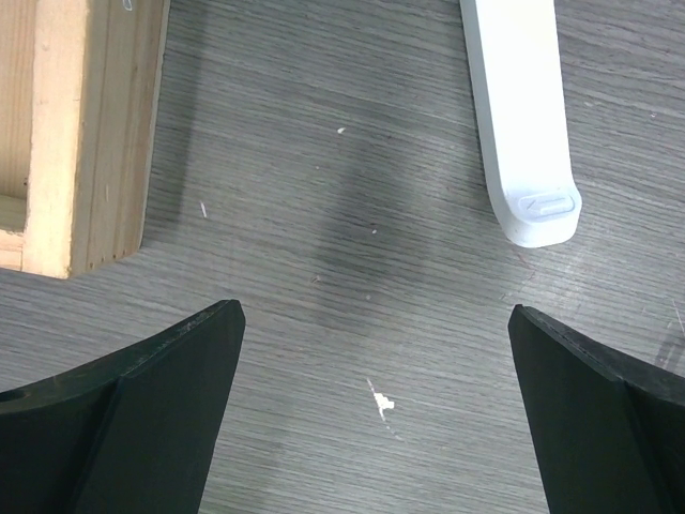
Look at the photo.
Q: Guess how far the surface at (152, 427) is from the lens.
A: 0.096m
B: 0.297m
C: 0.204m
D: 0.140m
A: A
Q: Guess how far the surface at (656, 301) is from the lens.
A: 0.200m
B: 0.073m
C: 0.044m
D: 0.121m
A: A
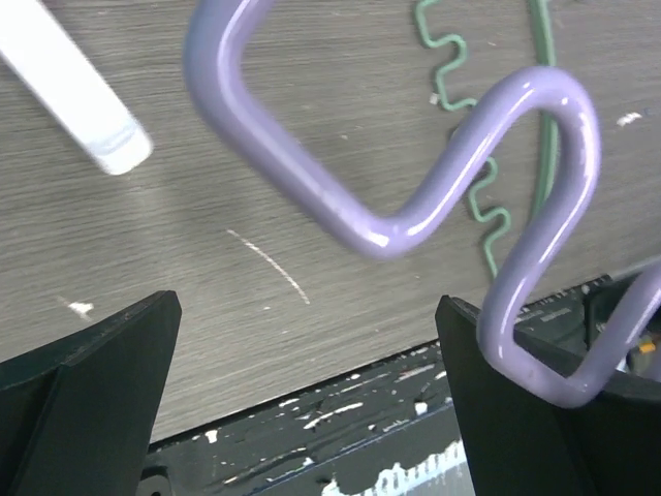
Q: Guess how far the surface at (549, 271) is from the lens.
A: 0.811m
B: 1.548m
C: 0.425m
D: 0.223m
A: C
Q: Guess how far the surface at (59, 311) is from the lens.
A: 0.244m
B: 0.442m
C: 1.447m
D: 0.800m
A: A
